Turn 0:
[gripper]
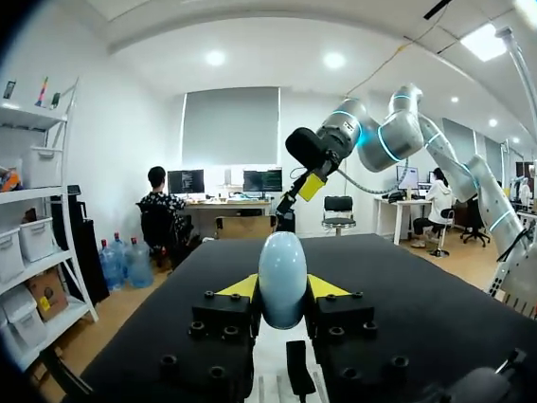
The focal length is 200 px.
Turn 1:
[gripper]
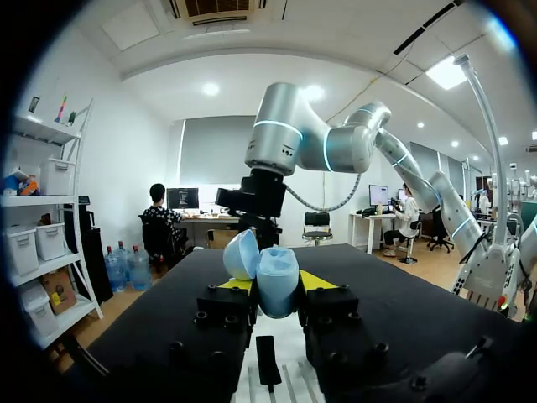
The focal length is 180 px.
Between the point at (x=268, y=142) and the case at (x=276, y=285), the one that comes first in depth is the case at (x=276, y=285).
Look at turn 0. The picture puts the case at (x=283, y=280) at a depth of 0.1m.
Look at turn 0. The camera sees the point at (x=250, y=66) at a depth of 2.2m.
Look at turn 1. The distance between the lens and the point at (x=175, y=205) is 2.5m.
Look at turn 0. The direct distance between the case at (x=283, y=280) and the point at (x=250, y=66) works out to 2.7m.
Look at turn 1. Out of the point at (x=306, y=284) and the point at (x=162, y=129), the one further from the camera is the point at (x=162, y=129).
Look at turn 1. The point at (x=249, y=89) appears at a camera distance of 2.0m.
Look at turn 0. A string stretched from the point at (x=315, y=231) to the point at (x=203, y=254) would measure 2.5m.
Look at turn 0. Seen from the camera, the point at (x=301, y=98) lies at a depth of 2.8m.
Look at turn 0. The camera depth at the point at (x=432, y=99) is 2.2m.
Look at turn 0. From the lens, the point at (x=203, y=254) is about 0.6m away.
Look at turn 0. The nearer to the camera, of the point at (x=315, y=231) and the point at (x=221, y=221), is the point at (x=221, y=221).
